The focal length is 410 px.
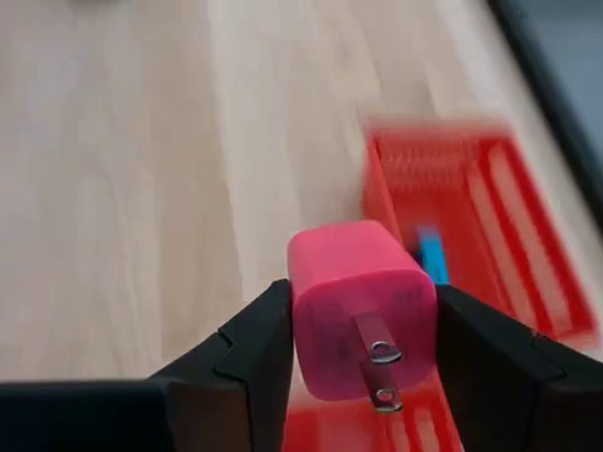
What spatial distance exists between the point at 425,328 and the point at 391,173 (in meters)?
0.20

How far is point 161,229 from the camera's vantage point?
260 millimetres

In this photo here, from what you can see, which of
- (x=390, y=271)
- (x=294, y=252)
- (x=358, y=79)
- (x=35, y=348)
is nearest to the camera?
(x=390, y=271)

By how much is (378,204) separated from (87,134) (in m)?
0.20

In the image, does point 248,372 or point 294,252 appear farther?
point 294,252

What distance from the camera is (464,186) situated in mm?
311

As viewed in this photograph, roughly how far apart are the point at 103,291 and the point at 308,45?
25.7 centimetres

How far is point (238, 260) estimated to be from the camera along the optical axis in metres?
0.26

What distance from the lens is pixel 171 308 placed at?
0.788ft

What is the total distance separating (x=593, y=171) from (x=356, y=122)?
0.698 feet

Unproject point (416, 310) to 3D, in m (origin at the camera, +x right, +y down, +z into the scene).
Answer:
(0.026, 0.019, 0.090)

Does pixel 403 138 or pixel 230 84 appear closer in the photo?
pixel 403 138

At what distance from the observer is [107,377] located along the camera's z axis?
0.22 m

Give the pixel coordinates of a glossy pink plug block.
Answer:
[359,312]

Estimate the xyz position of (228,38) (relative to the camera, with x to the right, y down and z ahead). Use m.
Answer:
(-0.061, -0.156, 0.339)

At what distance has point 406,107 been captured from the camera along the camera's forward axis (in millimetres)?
346

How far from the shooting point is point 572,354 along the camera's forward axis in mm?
63

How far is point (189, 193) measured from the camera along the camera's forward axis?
0.897 ft
